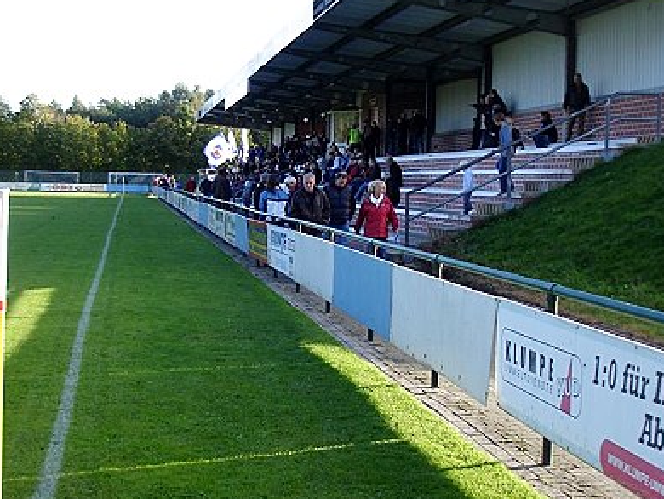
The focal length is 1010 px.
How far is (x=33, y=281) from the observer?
15897 mm

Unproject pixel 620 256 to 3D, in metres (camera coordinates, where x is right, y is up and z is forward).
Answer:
(3.96, -0.09, 14.02)

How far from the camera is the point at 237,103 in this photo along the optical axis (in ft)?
165

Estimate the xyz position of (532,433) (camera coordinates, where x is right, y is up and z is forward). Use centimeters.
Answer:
(146, -135, 744)

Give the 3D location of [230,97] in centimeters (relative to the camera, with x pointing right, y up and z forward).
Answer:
(-480, 718, 4762)

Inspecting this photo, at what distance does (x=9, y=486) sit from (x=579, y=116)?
18.8 m

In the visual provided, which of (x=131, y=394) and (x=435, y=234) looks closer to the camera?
(x=131, y=394)

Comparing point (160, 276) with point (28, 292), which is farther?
point (160, 276)

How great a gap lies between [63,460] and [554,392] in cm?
303

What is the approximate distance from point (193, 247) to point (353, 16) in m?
7.27

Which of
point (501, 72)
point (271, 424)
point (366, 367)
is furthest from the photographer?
point (501, 72)

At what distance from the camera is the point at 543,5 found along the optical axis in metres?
23.4

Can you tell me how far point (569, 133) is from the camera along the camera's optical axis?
2259 centimetres

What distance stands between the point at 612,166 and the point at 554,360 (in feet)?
43.1

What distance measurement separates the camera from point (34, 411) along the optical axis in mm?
7455

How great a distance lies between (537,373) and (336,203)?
1062cm

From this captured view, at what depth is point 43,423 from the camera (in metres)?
7.12

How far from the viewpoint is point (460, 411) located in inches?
318

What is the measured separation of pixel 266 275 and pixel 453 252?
3.37m

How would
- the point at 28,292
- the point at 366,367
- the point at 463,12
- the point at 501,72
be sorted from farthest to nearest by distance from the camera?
the point at 501,72, the point at 463,12, the point at 28,292, the point at 366,367

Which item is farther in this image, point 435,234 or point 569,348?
point 435,234

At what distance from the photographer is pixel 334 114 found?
49.1 metres

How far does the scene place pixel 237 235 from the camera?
2266 centimetres
